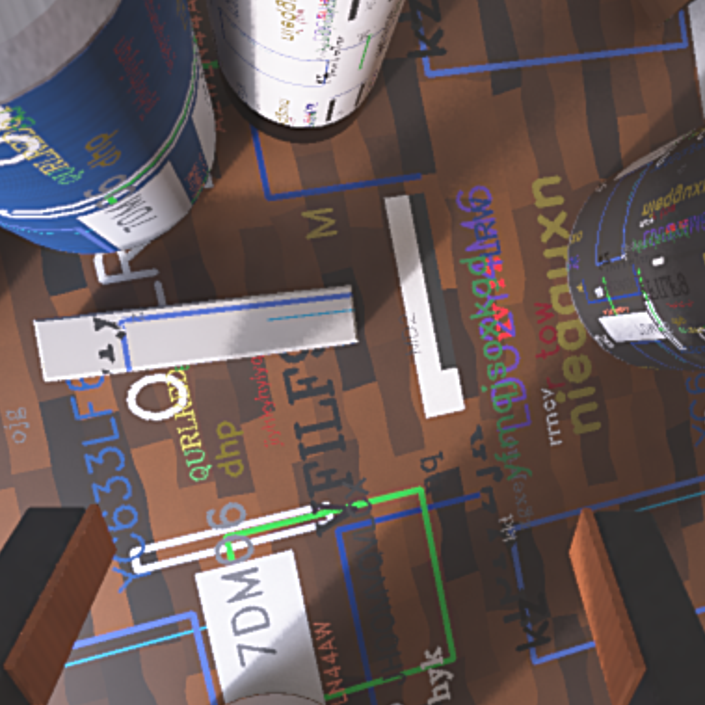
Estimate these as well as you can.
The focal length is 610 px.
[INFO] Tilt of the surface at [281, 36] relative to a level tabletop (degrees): 90
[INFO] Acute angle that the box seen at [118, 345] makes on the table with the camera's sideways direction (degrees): 8
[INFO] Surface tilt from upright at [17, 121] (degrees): 0
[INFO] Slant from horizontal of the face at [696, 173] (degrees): 90
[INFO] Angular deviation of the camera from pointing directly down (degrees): 7
